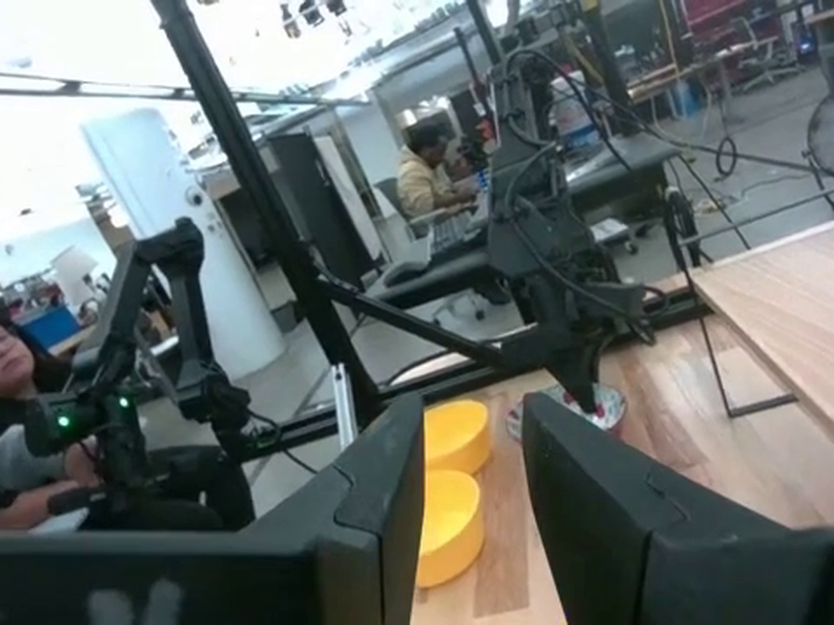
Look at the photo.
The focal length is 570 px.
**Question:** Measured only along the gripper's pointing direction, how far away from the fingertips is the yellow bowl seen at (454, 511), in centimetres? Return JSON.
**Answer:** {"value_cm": 32.1}

